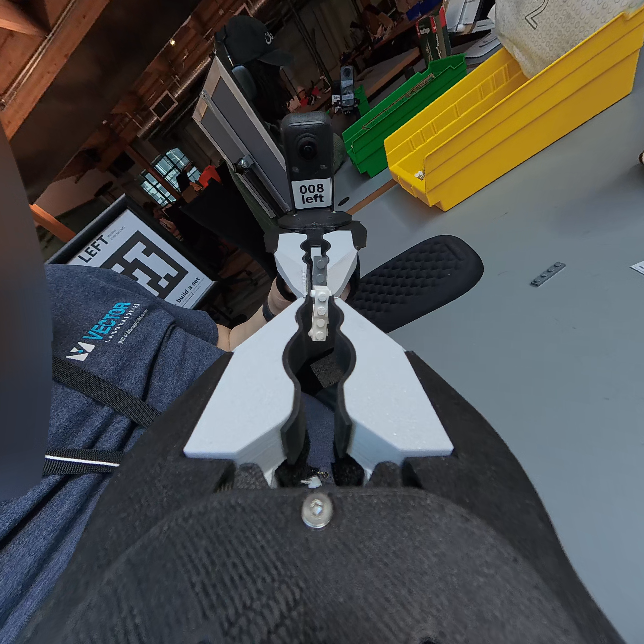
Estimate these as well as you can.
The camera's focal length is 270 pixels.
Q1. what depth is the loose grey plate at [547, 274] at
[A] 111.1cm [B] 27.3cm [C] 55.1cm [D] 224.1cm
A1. B

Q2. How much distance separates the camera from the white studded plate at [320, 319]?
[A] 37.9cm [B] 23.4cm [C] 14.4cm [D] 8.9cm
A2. C

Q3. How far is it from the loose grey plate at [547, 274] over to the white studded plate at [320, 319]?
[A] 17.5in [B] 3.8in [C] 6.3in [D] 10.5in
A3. D

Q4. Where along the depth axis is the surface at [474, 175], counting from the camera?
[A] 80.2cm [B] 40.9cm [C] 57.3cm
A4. B

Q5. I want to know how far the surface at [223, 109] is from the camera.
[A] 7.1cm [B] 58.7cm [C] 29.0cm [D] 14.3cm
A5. B

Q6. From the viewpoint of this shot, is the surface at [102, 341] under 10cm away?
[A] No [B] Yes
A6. A

